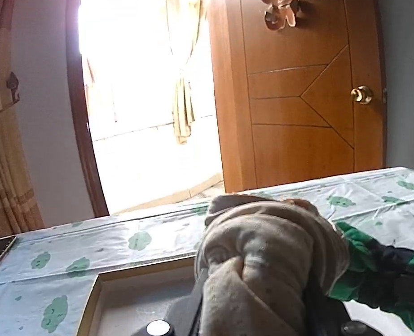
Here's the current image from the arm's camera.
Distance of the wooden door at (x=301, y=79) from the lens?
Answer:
98.3 cm.
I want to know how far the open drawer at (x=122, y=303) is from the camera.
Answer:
28.3 cm.
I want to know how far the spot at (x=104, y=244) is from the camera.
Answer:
44.6 cm.
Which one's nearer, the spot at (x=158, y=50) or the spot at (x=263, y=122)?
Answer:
The spot at (x=263, y=122).
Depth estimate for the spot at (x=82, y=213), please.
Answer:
106.9 cm.
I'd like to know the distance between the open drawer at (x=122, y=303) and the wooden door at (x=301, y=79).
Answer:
97.5 cm.
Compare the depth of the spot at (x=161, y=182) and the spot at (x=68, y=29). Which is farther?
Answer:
The spot at (x=161, y=182).
